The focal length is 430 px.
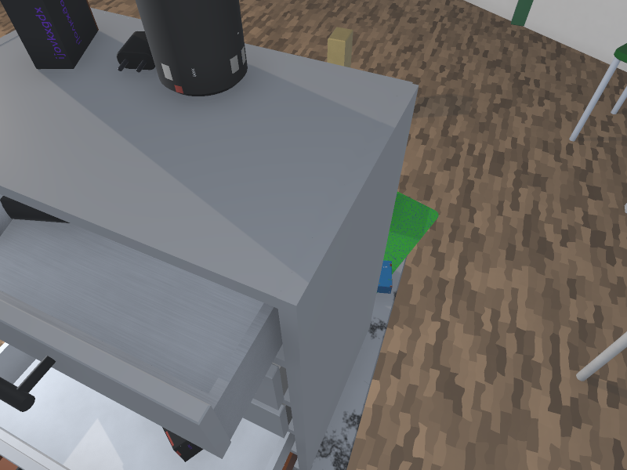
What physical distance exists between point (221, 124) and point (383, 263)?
1.833ft

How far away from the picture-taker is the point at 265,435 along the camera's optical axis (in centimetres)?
58.4

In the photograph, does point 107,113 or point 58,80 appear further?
point 58,80

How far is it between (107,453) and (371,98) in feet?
1.813

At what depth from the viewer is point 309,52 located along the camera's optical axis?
2738 mm

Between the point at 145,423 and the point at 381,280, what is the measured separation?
47.6 cm

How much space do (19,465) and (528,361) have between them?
1.416 metres

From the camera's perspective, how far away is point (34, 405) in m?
0.610

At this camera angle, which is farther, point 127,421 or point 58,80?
point 127,421

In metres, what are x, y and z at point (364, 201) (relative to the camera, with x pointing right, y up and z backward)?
(0.043, 0.028, -0.365)

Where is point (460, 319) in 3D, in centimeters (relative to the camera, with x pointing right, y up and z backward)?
(52.0, -30.1, -153.2)

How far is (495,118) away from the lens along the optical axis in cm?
228.9

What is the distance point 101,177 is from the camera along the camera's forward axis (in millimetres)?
344

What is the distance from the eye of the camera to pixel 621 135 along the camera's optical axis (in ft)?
7.193

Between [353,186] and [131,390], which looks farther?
[353,186]

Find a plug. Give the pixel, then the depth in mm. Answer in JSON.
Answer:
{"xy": [135, 53], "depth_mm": 434}

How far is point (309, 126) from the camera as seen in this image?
0.386 m

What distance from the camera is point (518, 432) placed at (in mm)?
1292
